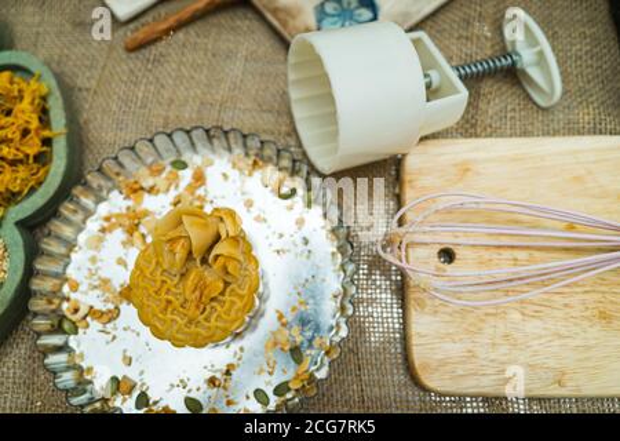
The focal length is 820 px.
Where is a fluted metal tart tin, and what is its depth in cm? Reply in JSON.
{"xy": [285, 287], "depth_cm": 41.6}
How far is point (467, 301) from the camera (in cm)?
41.4
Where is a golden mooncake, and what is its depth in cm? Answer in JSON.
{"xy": [194, 277], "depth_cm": 37.5}
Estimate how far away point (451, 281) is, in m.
0.416
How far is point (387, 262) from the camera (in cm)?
42.9
